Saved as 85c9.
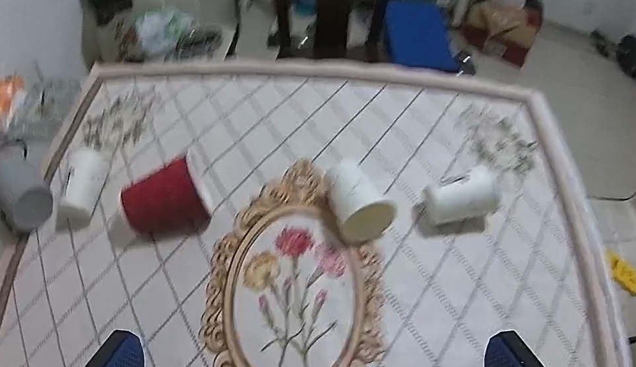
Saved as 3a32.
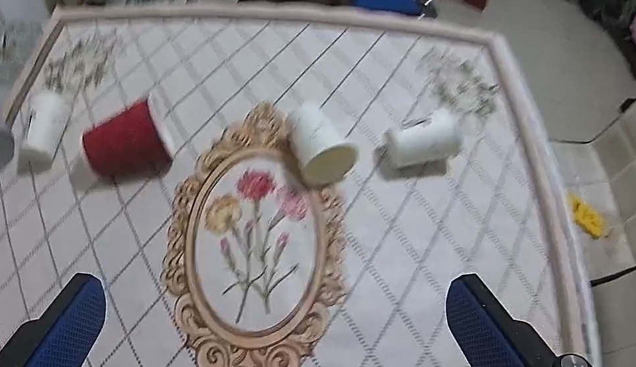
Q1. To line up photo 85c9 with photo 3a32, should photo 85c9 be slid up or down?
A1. up

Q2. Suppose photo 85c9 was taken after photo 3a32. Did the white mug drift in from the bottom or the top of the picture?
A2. the top

